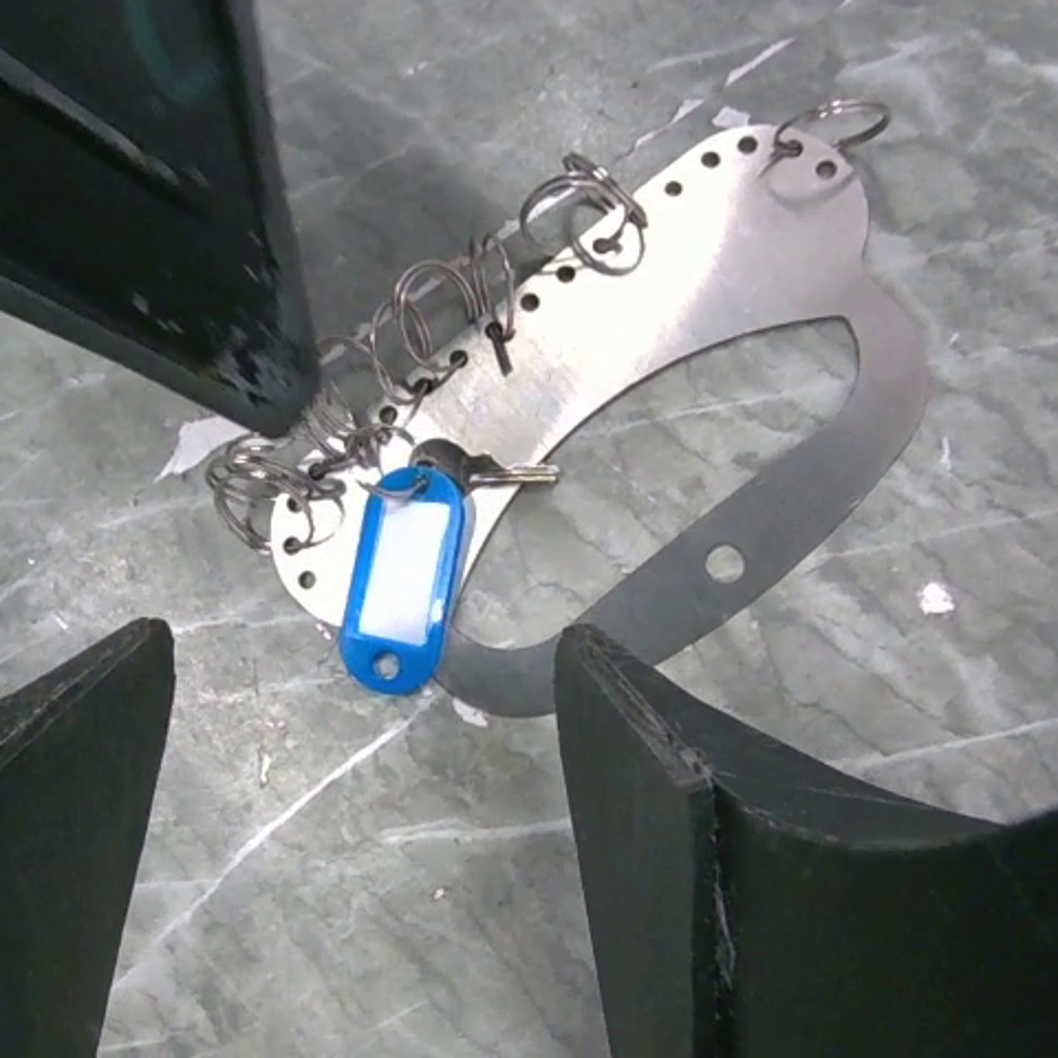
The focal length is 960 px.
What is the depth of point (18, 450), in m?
0.232
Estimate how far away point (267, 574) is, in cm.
21.5
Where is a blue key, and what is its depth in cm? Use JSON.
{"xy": [413, 545], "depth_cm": 20.4}
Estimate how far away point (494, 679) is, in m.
0.201
